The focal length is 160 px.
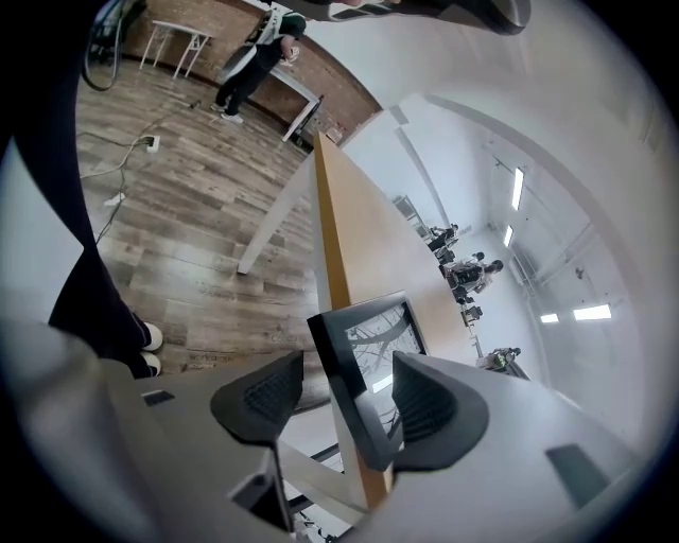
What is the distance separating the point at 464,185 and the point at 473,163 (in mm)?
668

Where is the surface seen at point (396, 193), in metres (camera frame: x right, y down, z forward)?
(1.402, -2.067, 3.855)

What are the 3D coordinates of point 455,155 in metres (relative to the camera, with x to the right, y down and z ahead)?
(2.638, -2.737, 2.799)

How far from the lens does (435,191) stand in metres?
3.762

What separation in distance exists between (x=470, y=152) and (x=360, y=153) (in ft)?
8.841

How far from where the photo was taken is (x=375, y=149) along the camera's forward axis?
2.798 meters

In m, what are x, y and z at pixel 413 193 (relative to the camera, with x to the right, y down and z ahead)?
(1.884, -2.109, 3.851)

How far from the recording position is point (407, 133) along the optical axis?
2.483 metres

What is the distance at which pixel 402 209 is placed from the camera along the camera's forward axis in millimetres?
4342

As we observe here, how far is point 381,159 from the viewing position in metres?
3.022

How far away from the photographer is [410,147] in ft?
9.087

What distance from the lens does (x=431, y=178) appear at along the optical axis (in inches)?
134.60

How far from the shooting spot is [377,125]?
2366 millimetres

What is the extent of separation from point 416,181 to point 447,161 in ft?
2.980

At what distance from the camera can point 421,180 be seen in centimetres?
349.0
